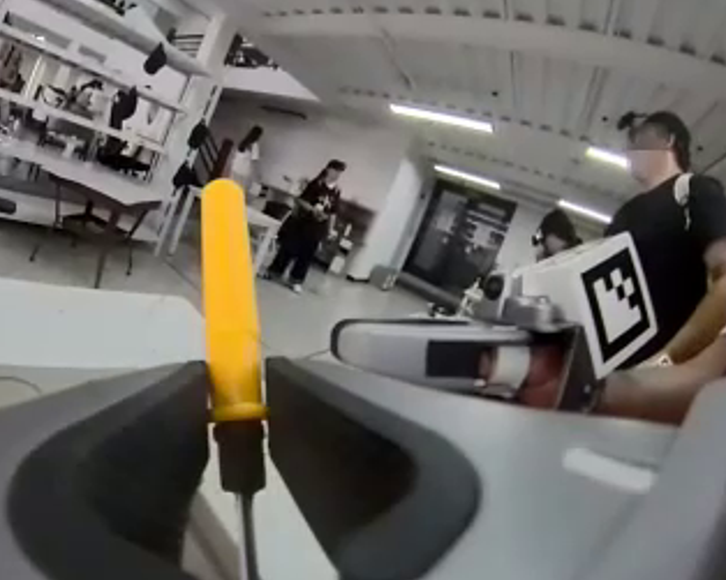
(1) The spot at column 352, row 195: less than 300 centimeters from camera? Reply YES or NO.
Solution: NO
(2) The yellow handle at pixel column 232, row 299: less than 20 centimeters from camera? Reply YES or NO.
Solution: YES
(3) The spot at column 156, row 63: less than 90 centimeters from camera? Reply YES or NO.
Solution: NO
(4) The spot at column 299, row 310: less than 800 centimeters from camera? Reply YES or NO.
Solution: YES
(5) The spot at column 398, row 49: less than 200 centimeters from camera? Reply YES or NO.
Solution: NO
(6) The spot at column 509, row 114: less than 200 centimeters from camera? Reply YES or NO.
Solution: NO
